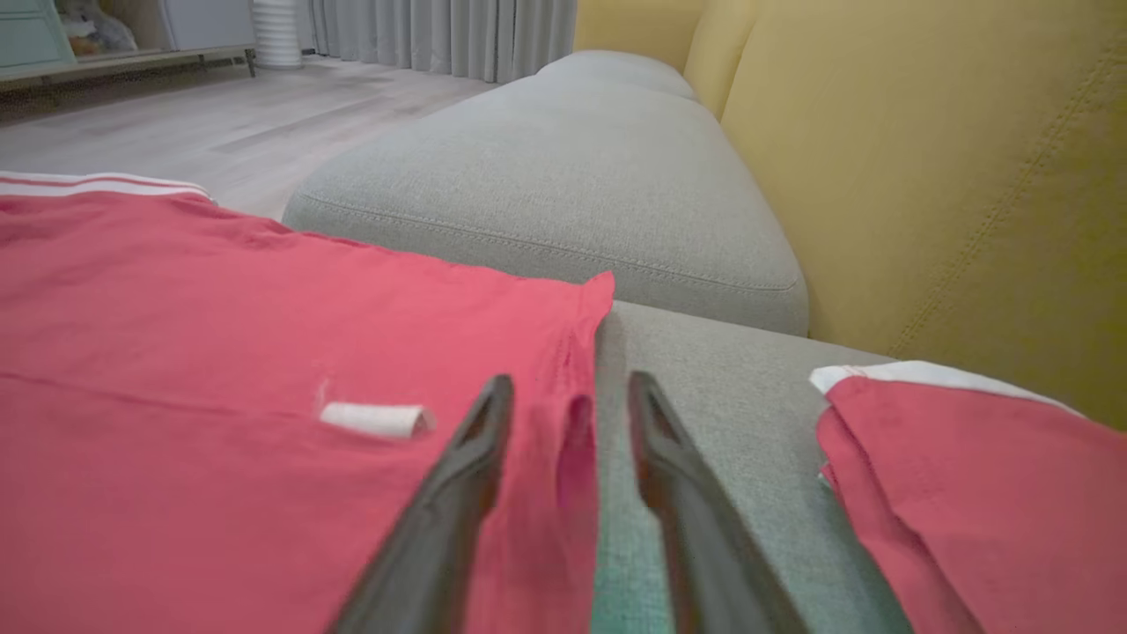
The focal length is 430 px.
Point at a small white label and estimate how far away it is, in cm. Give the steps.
Pixel: (374, 421)
Opposite edges: (319, 418), (434, 423)
Span in pixels = √((434 − 319)² + (423 − 418)²) = 115 px
True span ≈ 3.8 cm
Distance from the camera = focal length × true span ÷ span in pixels = 430 × 3.8 ÷ 115 = 14.2 cm
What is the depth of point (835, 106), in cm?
54.0
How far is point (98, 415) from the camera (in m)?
0.13
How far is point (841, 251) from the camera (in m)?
0.46
